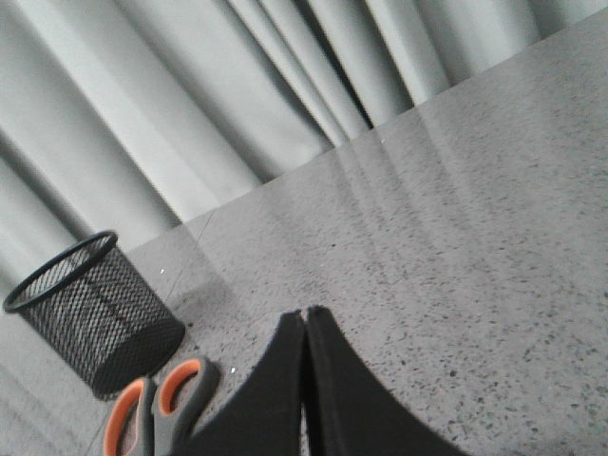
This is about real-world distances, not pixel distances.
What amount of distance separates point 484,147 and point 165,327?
29.0 centimetres

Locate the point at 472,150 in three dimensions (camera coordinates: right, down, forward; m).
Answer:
(0.137, -0.056, 0.388)

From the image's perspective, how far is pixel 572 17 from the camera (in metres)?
0.551

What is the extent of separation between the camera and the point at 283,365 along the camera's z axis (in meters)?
0.085

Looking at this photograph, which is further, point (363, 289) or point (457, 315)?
point (363, 289)

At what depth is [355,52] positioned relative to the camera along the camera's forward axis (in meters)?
0.578

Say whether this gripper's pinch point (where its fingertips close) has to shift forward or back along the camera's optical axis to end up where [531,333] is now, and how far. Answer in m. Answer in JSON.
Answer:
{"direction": "forward", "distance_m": 0.088}

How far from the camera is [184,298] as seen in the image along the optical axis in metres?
0.433

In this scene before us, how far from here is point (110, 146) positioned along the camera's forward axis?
64.8 centimetres

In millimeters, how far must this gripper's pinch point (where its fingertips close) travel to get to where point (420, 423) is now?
52

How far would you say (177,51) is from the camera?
1.977 ft

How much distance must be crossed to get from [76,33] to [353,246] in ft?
1.424

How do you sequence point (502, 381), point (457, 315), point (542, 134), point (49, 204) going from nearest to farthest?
point (502, 381), point (457, 315), point (542, 134), point (49, 204)

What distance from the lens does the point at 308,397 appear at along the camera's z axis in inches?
3.50

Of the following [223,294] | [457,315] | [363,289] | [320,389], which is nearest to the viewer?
[320,389]

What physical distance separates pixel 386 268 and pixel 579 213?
4.47 inches

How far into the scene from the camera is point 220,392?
283 mm

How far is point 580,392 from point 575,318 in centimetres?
3.8

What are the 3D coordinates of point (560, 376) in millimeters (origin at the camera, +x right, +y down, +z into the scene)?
(98, 61, 182)

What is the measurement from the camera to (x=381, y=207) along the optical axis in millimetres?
386

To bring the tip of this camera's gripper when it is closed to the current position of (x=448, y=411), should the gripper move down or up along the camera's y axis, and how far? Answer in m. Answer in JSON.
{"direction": "down", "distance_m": 0.048}

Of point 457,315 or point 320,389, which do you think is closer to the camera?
point 320,389

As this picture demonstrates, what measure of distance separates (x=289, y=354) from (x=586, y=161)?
0.278 metres

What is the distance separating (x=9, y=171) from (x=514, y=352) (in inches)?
27.17

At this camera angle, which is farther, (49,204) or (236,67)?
(49,204)

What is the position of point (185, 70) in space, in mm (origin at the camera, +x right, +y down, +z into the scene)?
(-159, -193, 612)

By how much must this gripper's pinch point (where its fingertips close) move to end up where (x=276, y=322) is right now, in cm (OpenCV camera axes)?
(-2.2, 3.9, 20.0)
